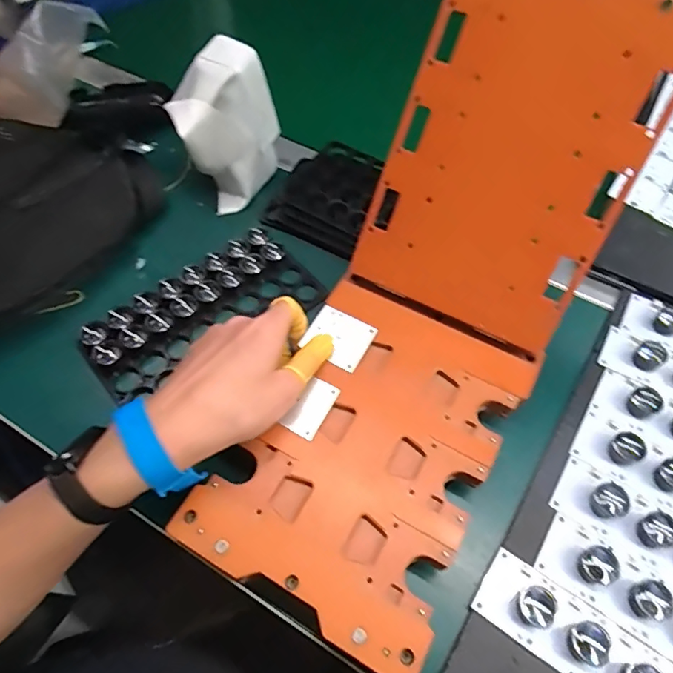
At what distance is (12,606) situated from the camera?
29.9 centimetres

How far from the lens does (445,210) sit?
1.204 feet

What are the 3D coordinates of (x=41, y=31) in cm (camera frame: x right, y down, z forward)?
(-26.3, -27.2, 44.3)

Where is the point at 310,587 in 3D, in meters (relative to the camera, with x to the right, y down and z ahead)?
(-0.015, 0.150, 0.298)

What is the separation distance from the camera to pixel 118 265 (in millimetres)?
447

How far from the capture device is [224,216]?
49.8 cm

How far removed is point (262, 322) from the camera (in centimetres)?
34.3

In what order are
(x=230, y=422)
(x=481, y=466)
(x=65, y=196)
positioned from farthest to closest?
(x=65, y=196) > (x=481, y=466) > (x=230, y=422)

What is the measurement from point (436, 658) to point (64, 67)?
63.5 cm

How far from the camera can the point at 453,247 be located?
1.220 ft

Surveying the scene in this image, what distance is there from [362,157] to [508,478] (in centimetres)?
34.3

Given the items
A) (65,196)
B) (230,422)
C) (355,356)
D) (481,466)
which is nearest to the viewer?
(230,422)

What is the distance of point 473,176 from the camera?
0.35 meters

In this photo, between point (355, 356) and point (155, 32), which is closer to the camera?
point (355, 356)

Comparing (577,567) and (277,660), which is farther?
(277,660)

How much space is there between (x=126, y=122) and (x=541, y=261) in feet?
1.52

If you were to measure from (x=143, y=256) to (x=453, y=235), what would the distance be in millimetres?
284

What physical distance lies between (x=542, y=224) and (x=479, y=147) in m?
0.07

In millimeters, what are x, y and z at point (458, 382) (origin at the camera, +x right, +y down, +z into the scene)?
(91, 35, 372)

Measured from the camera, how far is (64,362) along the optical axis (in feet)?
1.34

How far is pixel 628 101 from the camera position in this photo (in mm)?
310

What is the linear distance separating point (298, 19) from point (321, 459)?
806 millimetres

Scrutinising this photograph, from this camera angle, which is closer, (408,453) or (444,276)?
(408,453)
